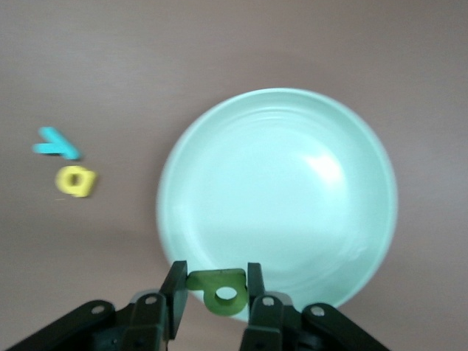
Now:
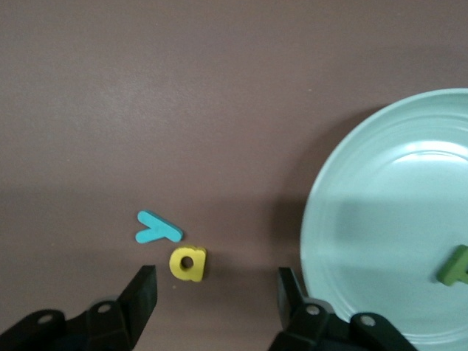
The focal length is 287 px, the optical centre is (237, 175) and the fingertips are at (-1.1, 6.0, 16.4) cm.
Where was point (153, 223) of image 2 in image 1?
[55, 139]
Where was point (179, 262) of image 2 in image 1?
[67, 178]
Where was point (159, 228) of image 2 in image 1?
[60, 145]
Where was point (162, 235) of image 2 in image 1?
[60, 151]
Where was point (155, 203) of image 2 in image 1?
[63, 123]
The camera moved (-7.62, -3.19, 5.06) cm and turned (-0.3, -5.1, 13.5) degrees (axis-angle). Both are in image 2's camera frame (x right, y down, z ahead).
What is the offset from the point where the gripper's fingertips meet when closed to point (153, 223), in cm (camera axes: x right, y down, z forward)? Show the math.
Match in image 1: (55, 139)
Lens distortion: small
With the camera's turn undone = (55, 139) rotated by (0.3, 5.1, -13.5) degrees = (85, 178)
Disparity in x = 85 - 153 = -68 px
Pixels from centre = 85 - 237 = -152 px
Depth = (focal length * move right - pixels from centre * move ahead) / disparity = (287 * (-7.62) - (-152) * 5.06) / (-68) = (-2186.94 - (-769.12)) / (-68) = -1417.82 / (-68) = 20.9 cm
Right of the camera = (x - centre x) * depth / focal length = (153 - 237) * 20.9 / 287 = -6.1 cm
Down from the camera = (y - centre y) * depth / focal length = (223 - 175) * 20.9 / 287 = 3.5 cm
Offset = (right, down, depth) - fingertips = (-6.1, 3.5, 20.9) - (-1.1, 6.0, 16.4) = (-5.0, -2.5, 4.5) cm
Would the fingertips close on that exact spot? no
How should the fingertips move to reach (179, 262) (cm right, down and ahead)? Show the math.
Match in image 1: (67, 178)
Lens distortion: small
With the camera's turn undone = (67, 178) rotated by (0.3, 5.1, -13.5) degrees = (105, 211)
Disparity in x = 105 - 179 = -74 px
Pixels from centre = 105 - 237 = -132 px
Depth = (focal length * move right - pixels from centre * move ahead) / disparity = (287 * (-7.62) - (-132) * 5.06) / (-74) = (-2186.94 - (-667.92)) / (-74) = -1519.02 / (-74) = 20.5 cm
Right of the camera = (x - centre x) * depth / focal length = (179 - 237) * 20.5 / 287 = -4.1 cm
Down from the camera = (y - centre y) * depth / focal length = (262 - 175) * 20.5 / 287 = 6.2 cm
Offset = (right, down, depth) - fingertips = (-4.1, 6.2, 20.5) - (-1.1, 6.0, 16.4) = (-3.0, 0.2, 4.1) cm
Would the fingertips close on that exact spot? no
